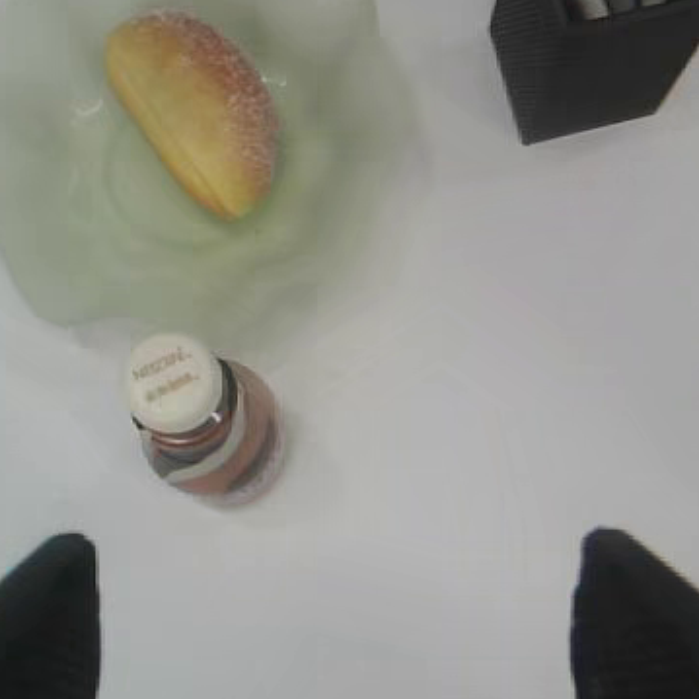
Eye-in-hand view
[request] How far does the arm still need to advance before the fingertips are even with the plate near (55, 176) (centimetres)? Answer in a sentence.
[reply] The approach depth from the fingertips to the plate near (55, 176) is about 38.4 cm.
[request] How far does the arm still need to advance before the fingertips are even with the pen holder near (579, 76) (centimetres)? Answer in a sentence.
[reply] The approach depth from the fingertips to the pen holder near (579, 76) is about 35.0 cm.
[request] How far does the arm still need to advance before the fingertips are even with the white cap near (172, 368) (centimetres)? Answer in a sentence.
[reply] The approach depth from the fingertips to the white cap near (172, 368) is about 18.2 cm.
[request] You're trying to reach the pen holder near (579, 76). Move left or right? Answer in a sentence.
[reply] Aligning the TCP with the pen holder near (579, 76) requires a shift to the right.
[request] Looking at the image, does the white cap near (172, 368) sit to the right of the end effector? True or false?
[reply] false
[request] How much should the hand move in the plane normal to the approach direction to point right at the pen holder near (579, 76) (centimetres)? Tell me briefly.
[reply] Move 11.3 cm to the right and 3.1 cm up.
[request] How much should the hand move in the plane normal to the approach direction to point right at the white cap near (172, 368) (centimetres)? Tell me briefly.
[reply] Go 5.1 cm to the left and 4.4 cm down.
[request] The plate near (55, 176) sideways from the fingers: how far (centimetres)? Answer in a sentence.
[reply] The horizontal offset in the image from the tool tip to the plate near (55, 176) is 13.9 cm to the left.
